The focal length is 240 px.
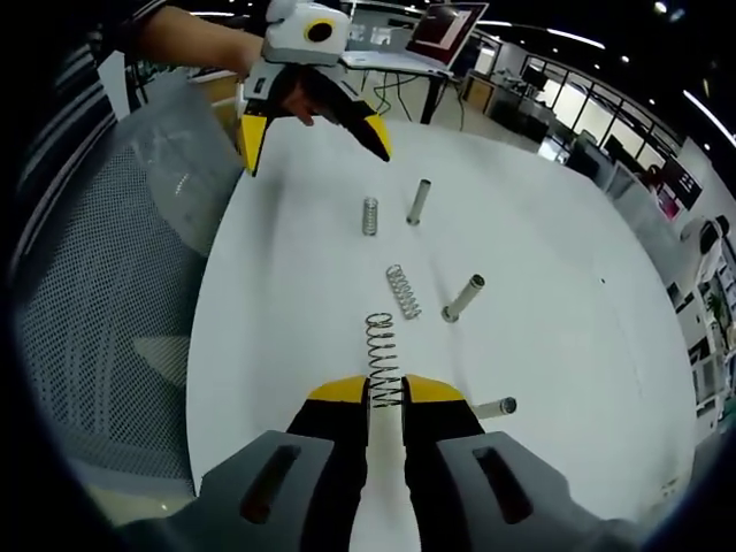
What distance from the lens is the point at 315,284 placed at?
0.707 feet

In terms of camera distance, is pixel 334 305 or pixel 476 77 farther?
pixel 476 77

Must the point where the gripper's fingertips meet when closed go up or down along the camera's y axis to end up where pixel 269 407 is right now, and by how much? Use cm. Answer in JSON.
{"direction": "down", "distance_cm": 3.6}

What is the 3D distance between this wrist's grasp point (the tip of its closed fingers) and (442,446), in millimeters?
75

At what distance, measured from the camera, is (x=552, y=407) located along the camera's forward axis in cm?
16.8

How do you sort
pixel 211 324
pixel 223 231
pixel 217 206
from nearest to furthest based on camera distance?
pixel 211 324 → pixel 223 231 → pixel 217 206

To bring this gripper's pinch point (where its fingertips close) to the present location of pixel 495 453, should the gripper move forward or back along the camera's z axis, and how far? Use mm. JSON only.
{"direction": "back", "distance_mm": 79}

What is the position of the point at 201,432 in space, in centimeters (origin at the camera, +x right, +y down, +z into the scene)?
(-13.3, 12.1, 11.8)

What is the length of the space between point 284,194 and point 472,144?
47.4 centimetres

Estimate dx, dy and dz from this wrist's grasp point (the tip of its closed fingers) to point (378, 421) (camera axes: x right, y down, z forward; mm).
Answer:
(-3, 45, 28)

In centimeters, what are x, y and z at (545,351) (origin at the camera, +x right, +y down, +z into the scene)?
(17.9, 8.3, 20.6)

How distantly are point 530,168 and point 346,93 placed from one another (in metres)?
0.564

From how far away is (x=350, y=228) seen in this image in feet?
0.868

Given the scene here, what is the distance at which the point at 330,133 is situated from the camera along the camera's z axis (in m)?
0.416

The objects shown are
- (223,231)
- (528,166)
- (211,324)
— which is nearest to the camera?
(211,324)

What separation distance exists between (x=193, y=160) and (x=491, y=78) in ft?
18.080

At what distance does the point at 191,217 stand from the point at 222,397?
20.6cm

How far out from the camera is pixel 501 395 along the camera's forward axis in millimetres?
175

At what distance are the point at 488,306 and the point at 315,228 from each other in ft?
0.655

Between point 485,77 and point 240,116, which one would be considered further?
point 485,77

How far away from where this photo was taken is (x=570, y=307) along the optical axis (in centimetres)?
24.8

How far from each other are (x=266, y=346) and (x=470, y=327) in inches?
7.08

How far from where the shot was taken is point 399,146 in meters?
0.419

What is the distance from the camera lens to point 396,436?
0.486ft

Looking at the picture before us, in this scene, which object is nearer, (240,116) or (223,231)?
(240,116)

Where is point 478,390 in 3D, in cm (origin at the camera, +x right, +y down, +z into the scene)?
(8.5, 9.9, 17.6)

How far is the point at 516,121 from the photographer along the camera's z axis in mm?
3422
